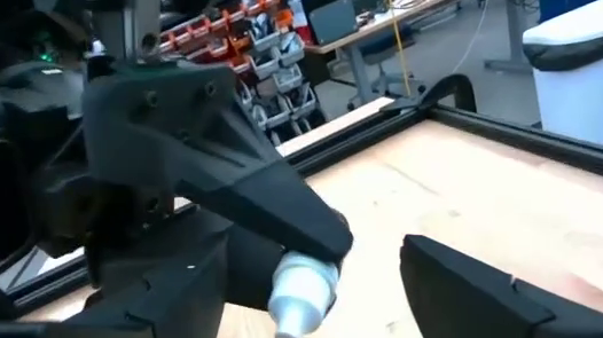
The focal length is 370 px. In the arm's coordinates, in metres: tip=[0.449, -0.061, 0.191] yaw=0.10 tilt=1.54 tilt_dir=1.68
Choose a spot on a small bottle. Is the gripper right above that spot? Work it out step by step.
Small bottle: at (306, 276)
Going straight down, the gripper lands at: (313, 246)
Error right in the image ≈ -0.003 m
Error up in the image ≈ -0.012 m
Image right, in the arm's axes = (cos(yaw), sin(yaw)) = (cos(0.10), sin(0.10)) = (0.995, 0.100)
Image up, in the arm's axes = (-sin(yaw), cos(yaw)) = (-0.100, 0.995)
Move = error right · image right + error up · image up = -0.003 · (0.995, 0.100) + (-0.012) · (-0.100, 0.995) = (-0.002, -0.012) m
Target = tip + move = (0.449, -0.061) + (-0.002, -0.012) = (0.447, -0.073) m
Length of the move = √((-0.002)² + (-0.012)²) = 0.012 m
Lined up (within 0.02 m)? 0.012 < 0.02, so yes
